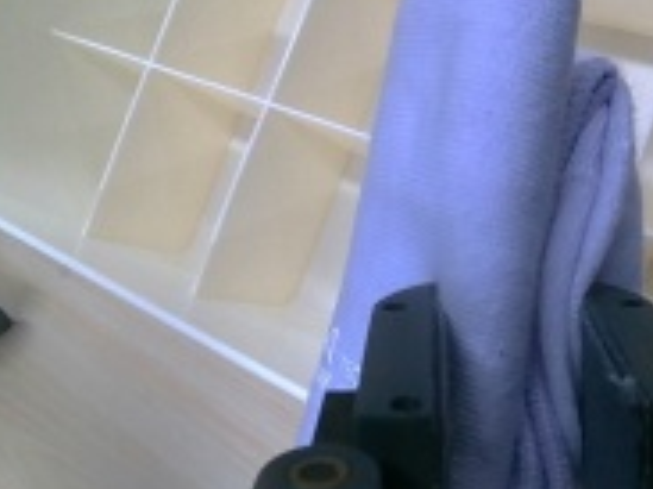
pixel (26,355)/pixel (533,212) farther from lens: Pixel (26,355)
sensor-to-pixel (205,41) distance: 29 cm
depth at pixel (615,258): 11 cm
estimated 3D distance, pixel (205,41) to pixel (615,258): 22 cm
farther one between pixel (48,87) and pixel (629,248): Pixel (48,87)
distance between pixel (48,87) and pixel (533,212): 26 cm
